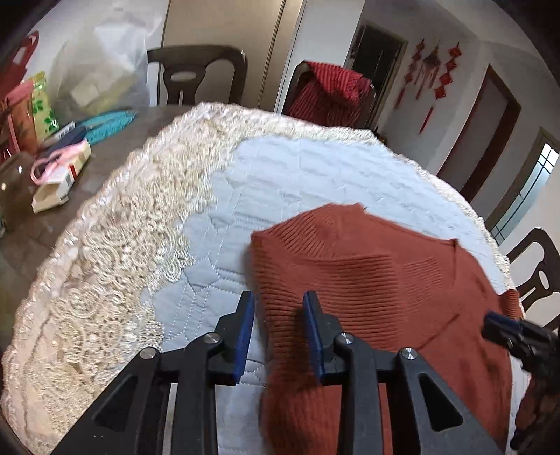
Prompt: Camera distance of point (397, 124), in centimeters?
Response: Estimated at 238.4 cm.

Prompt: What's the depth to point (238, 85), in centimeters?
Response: Around 52.3 cm.

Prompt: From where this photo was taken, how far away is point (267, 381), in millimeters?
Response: Approximately 107 mm.

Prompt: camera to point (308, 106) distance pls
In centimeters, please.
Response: Maybe 82.2 cm.

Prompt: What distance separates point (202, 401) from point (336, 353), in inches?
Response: 2.1 in

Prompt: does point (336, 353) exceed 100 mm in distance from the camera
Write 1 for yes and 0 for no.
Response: 0

